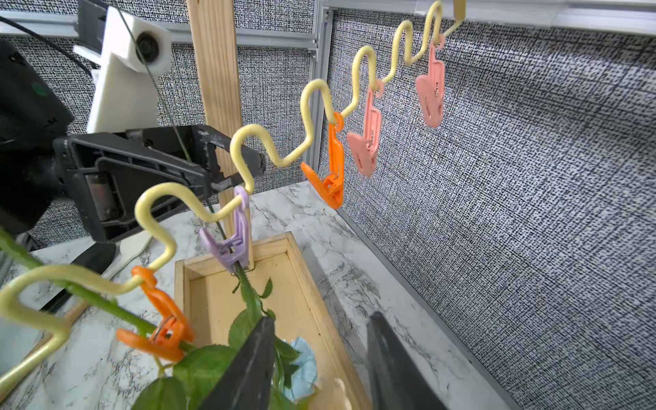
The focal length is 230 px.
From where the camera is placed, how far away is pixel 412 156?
0.472 metres

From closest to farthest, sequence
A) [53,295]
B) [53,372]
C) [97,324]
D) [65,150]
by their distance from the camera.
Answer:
[65,150] → [53,372] → [97,324] → [53,295]

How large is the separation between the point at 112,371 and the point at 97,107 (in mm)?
398

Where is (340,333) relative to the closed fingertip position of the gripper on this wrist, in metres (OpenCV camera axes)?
(0.038, 0.185, 0.335)

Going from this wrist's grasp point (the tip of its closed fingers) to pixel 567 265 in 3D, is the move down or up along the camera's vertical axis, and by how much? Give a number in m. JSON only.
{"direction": "down", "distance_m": 0.027}

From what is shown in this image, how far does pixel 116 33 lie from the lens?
0.146 meters

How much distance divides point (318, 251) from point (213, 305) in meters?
0.253

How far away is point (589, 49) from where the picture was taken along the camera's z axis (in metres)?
0.241

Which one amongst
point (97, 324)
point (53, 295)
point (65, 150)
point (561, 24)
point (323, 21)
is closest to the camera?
point (65, 150)

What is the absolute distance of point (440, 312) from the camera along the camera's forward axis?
1.526ft

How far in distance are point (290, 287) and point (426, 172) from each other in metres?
0.353

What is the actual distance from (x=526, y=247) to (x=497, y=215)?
52mm

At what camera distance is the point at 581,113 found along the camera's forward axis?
0.833 ft

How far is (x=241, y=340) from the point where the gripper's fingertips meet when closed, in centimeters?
11.6

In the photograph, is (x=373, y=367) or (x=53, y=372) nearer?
(x=373, y=367)

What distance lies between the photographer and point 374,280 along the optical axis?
523 millimetres

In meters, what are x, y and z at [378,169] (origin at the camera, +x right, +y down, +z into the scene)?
(0.144, -0.068, 0.568)

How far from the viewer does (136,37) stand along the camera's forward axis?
5.92 inches

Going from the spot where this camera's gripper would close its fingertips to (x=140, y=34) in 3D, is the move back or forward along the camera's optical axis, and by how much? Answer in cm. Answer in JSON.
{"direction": "forward", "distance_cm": 5.7}

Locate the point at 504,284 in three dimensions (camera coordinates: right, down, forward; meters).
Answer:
(0.284, 0.123, 0.353)

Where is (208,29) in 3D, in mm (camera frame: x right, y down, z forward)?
(-125, -178, 258)

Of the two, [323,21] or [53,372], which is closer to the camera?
[53,372]

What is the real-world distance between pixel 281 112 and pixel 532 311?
2.214 ft

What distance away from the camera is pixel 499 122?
32.5 centimetres

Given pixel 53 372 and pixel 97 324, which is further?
pixel 97 324

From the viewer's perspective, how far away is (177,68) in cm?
51.2
